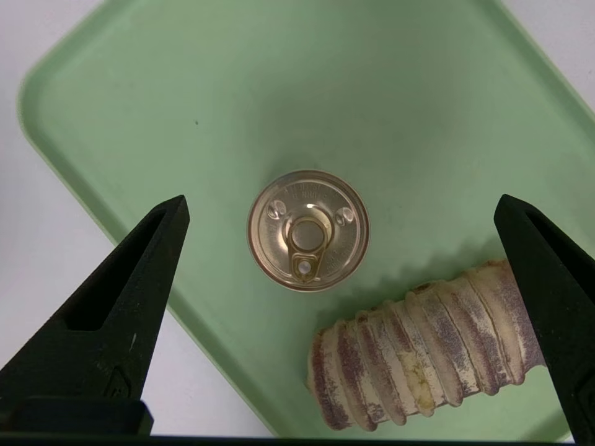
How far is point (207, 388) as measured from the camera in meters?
0.26

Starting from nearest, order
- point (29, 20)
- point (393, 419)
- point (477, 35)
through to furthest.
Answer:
point (393, 419)
point (477, 35)
point (29, 20)

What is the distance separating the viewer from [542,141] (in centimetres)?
24.0

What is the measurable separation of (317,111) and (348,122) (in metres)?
0.02

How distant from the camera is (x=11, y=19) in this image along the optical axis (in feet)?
0.86

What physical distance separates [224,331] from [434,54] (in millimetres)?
218

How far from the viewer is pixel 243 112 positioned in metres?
0.25

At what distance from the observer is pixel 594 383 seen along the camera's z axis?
7.2 cm

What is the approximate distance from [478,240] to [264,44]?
0.18 m

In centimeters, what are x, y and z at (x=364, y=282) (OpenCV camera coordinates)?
(4.2, 3.8, 25.1)

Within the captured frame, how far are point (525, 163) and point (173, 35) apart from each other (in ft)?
0.76

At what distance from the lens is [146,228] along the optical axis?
100 mm

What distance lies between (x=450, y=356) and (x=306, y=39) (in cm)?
20.3

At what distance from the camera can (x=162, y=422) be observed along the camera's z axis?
26.7 centimetres

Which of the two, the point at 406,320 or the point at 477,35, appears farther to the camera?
the point at 477,35

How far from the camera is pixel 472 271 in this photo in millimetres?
233

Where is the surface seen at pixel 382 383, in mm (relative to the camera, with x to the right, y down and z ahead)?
(44, 84, 209)

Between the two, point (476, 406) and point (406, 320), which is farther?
point (476, 406)

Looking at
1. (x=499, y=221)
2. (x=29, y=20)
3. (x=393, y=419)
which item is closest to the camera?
(x=499, y=221)

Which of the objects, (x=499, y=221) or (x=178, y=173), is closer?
(x=499, y=221)

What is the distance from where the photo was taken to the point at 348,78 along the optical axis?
0.812 feet

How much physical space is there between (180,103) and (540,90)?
22.1 cm

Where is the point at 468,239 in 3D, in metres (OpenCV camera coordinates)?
(0.105, 0.010, 0.246)
